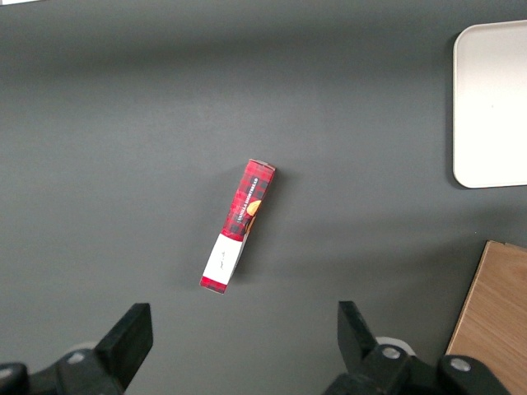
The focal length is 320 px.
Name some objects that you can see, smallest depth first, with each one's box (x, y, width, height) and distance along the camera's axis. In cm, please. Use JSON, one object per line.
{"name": "red plaid box", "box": [200, 160, 76, 134], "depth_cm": 48.5}
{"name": "brown wooden box", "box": [447, 241, 80, 154], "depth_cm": 49.9}
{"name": "white plastic tray", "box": [453, 21, 74, 167], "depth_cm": 51.4}

